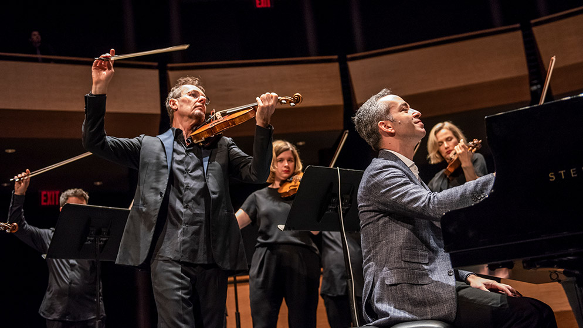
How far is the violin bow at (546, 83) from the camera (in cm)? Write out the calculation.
Opposite edges: (554, 55), (541, 104)
Physical size ~ 38.9 cm
Size in the image = sqrt((554 - 541)**2 + (104 - 55)**2) = 51 px
Focal length ~ 500 px
Depth = focal length * physical size / size in the image = 500 * 38.9 / 51 = 381.4 cm
